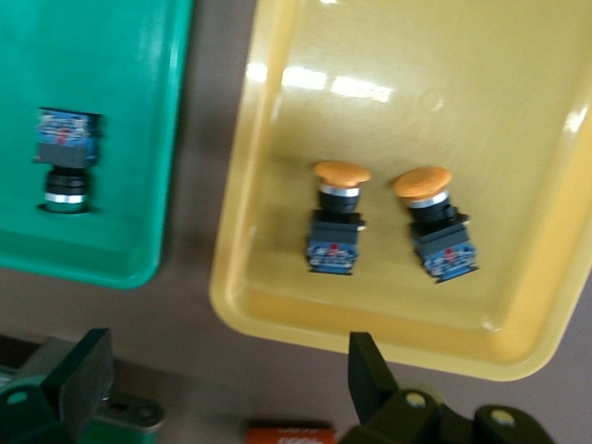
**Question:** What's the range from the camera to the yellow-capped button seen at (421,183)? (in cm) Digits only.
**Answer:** 28.3

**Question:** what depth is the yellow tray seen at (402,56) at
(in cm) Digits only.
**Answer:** 28.3

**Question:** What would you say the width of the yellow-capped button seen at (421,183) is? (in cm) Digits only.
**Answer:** 3.9

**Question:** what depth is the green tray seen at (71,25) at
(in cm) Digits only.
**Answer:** 28.9

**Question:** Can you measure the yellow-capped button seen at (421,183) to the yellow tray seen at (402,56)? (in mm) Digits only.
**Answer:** 90

